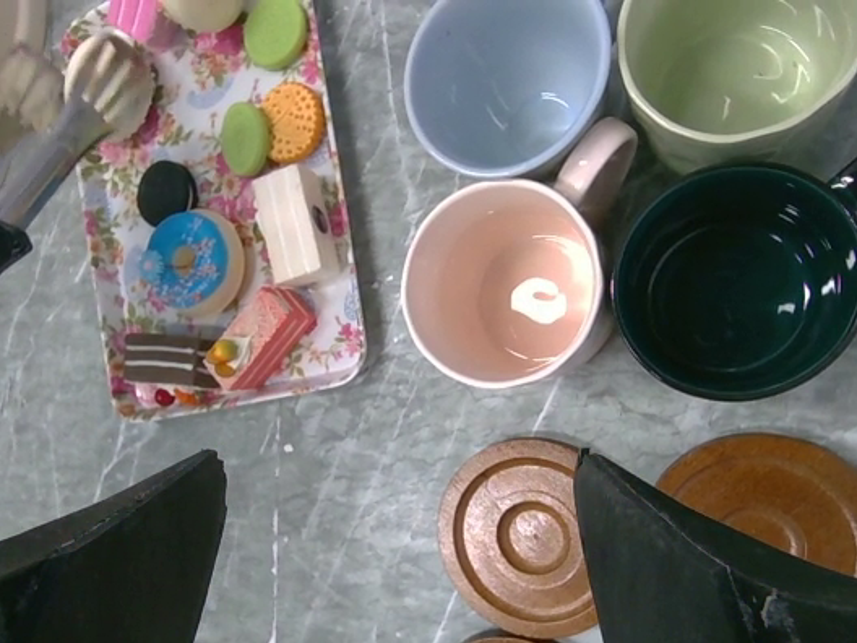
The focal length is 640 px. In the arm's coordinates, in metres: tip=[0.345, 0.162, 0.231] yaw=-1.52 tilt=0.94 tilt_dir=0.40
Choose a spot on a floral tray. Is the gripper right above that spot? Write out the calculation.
Floral tray: at (205, 72)
Where the gripper would land: (583, 414)
Error right in the picture ≈ -0.251 m
Error up in the picture ≈ 0.225 m
Picture right, in the arm's axes = (cos(yaw), sin(yaw)) = (cos(-1.52), sin(-1.52)) = (0.051, -0.999)
Picture up, in the arm's axes = (-sin(yaw), cos(yaw)) = (0.999, 0.051)
Move = error right × picture right + error up × picture up = -0.251 × (0.051, -0.999) + 0.225 × (0.999, 0.051) = (0.212, 0.262) m
New position = tip + move = (0.345, 0.162) + (0.212, 0.262) = (0.557, 0.424) m
Length of the move = √(0.212² + 0.262²) = 0.337 m
Lined up (within 0.02 m)? 0.337 ≥ 0.02, so no
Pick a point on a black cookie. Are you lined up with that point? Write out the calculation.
Black cookie: at (169, 185)
Where the gripper would land: (583, 414)
Error right in the picture ≈ -0.271 m
Error up in the picture ≈ 0.147 m
Picture right, in the arm's axes = (cos(yaw), sin(yaw)) = (cos(-1.52), sin(-1.52)) = (0.051, -0.999)
Picture up, in the arm's axes = (-sin(yaw), cos(yaw)) = (0.999, 0.051)
Move = error right × picture right + error up × picture up = -0.271 × (0.051, -0.999) + 0.147 × (0.999, 0.051) = (0.133, 0.278) m
New position = tip + move = (0.345, 0.162) + (0.133, 0.278) = (0.478, 0.440) m
Length of the move = √(0.133² + 0.278²) = 0.308 m
Lined up (within 0.02 m)? 0.308 ≥ 0.02, so no
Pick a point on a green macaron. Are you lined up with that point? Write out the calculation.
Green macaron: at (244, 125)
Where the gripper would land: (583, 414)
Error right in the picture ≈ -0.202 m
Error up in the picture ≈ 0.175 m
Picture right, in the arm's axes = (cos(yaw), sin(yaw)) = (cos(-1.52), sin(-1.52)) = (0.051, -0.999)
Picture up, in the arm's axes = (-sin(yaw), cos(yaw)) = (0.999, 0.051)
Move = error right × picture right + error up × picture up = -0.202 × (0.051, -0.999) + 0.175 × (0.999, 0.051) = (0.165, 0.211) m
New position = tip + move = (0.345, 0.162) + (0.165, 0.211) = (0.510, 0.373) m
Length of the move = √(0.165² + 0.211²) = 0.268 m
Lined up (within 0.02 m)? 0.268 ≥ 0.02, so no
